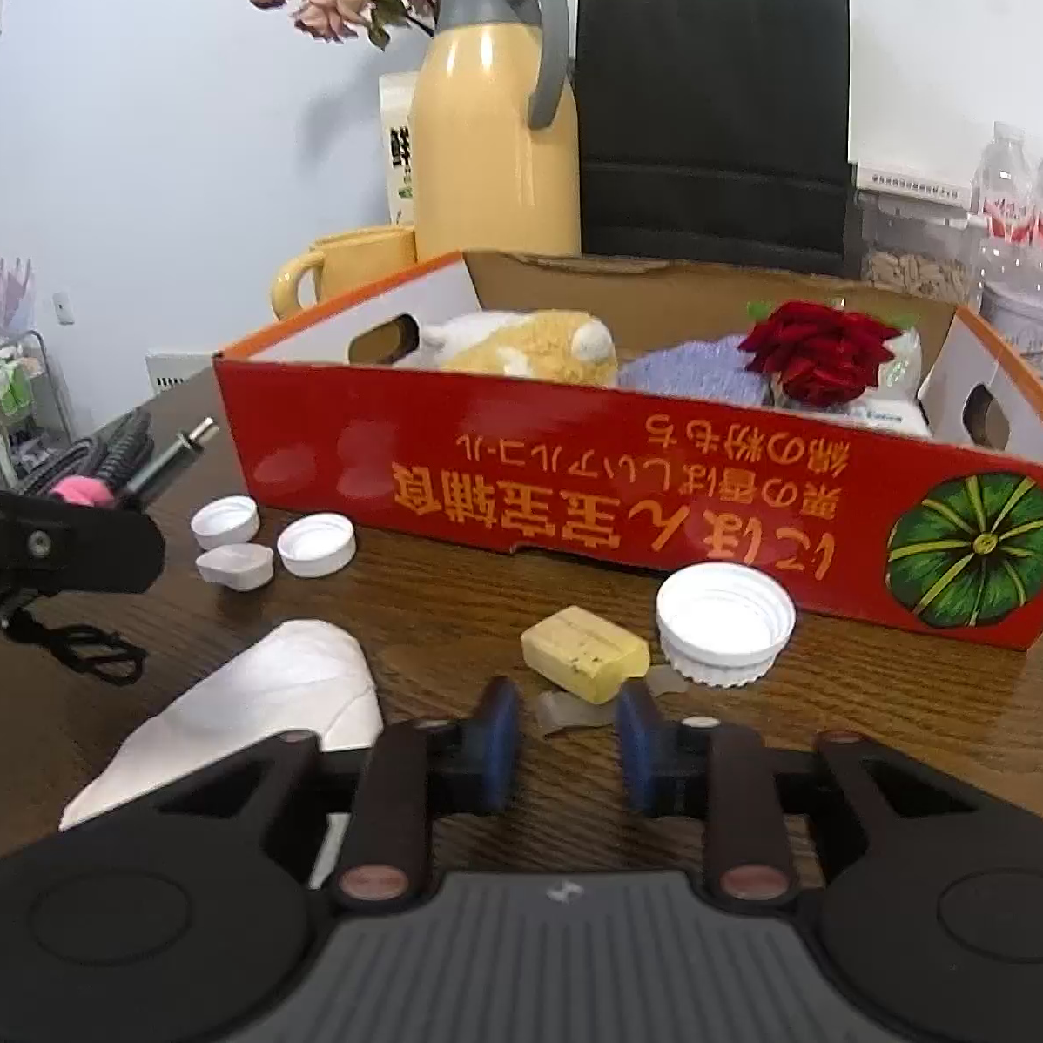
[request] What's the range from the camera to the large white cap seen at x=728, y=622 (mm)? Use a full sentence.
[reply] The z-distance from the camera to the large white cap seen at x=728, y=622 is 179 millimetres.
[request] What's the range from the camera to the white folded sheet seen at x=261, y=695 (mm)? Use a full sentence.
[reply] The z-distance from the camera to the white folded sheet seen at x=261, y=695 is 161 millimetres.
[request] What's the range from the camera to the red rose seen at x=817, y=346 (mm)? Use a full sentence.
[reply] The z-distance from the camera to the red rose seen at x=817, y=346 is 210 millimetres.
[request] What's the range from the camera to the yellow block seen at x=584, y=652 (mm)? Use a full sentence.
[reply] The z-distance from the camera to the yellow block seen at x=584, y=652 is 170 millimetres.
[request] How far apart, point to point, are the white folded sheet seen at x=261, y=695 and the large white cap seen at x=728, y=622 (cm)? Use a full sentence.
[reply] Measured point to point, the white folded sheet seen at x=261, y=695 and the large white cap seen at x=728, y=622 are 13.2 centimetres apart.
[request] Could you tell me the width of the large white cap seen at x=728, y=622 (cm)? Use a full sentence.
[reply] The real width of the large white cap seen at x=728, y=622 is roughly 4.0 centimetres.
